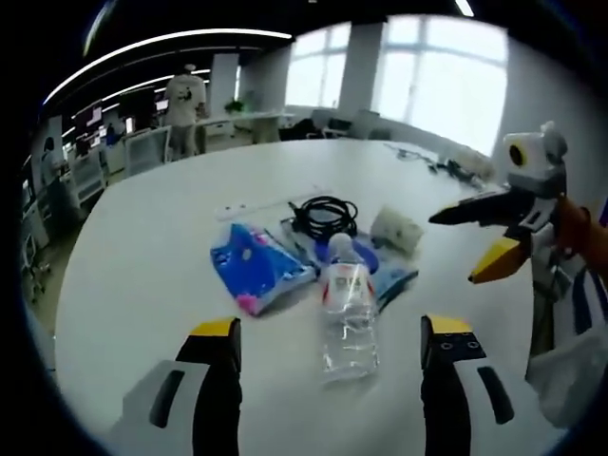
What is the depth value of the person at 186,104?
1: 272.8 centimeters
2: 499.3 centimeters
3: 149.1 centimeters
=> 3
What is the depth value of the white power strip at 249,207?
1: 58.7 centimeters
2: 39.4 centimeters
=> 2
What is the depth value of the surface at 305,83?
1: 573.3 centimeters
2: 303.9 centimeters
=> 2
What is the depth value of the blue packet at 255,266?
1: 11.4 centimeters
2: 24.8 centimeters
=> 2
